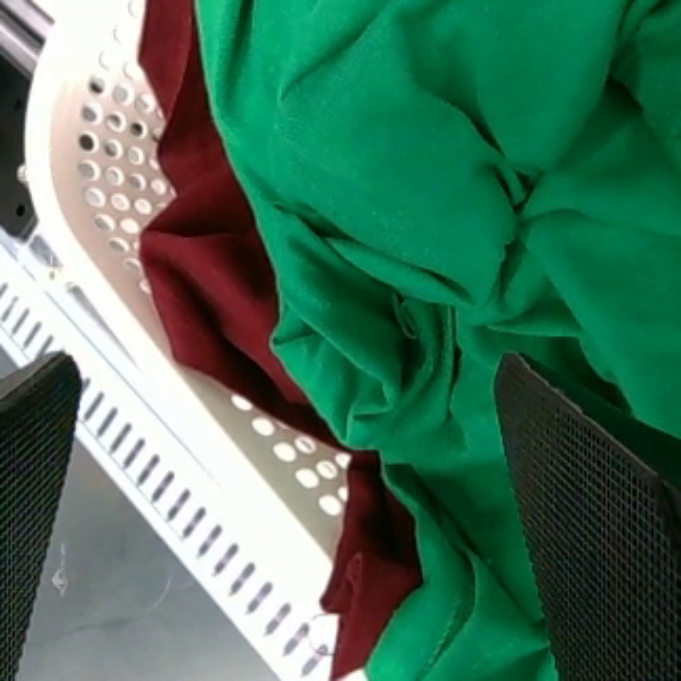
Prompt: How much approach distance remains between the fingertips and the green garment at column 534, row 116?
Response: 4.9 centimetres

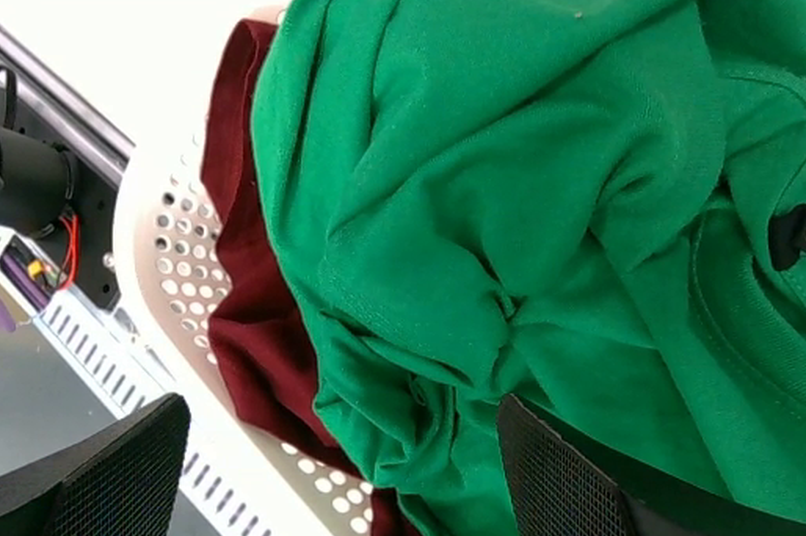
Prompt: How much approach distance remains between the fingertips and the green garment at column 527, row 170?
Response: 4.9 centimetres

